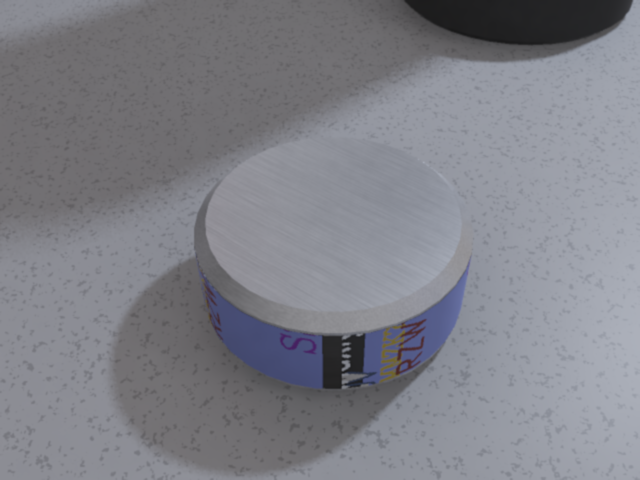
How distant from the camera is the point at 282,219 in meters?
0.21

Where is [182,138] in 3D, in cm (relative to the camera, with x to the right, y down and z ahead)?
(-5.8, -4.3, 30.3)

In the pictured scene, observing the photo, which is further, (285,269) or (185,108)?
(185,108)

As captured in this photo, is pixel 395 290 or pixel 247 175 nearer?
pixel 395 290

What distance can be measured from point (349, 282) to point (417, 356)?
33 mm

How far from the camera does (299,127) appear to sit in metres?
0.31

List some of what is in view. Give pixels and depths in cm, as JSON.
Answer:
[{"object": "can", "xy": [333, 262], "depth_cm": 20.2}]

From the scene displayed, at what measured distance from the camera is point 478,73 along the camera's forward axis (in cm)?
33.6

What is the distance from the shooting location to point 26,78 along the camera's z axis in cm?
33.8

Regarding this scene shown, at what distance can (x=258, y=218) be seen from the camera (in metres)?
0.21

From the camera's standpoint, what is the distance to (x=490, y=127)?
0.31 meters

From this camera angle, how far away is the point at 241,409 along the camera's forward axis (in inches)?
8.22

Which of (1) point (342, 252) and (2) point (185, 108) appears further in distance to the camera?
(2) point (185, 108)

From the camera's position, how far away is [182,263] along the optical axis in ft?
0.82

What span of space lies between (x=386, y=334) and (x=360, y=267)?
2.0cm

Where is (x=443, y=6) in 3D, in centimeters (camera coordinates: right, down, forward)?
(6.1, -11.6, 35.5)

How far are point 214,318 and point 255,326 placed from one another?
24 millimetres

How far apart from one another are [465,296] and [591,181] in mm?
82
